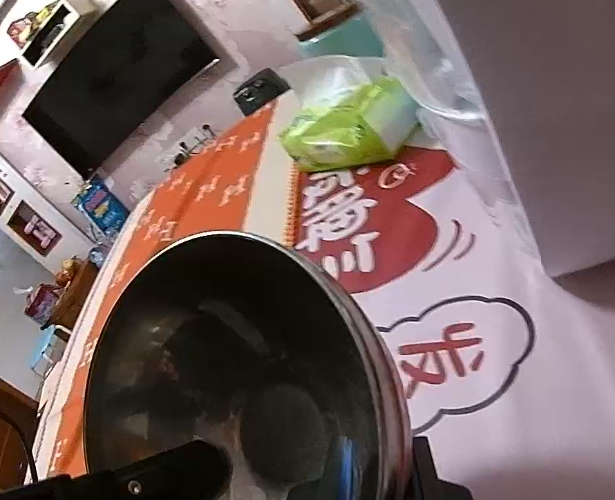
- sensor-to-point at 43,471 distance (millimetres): 447
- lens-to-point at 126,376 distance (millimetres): 143
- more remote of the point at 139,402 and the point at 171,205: point at 171,205
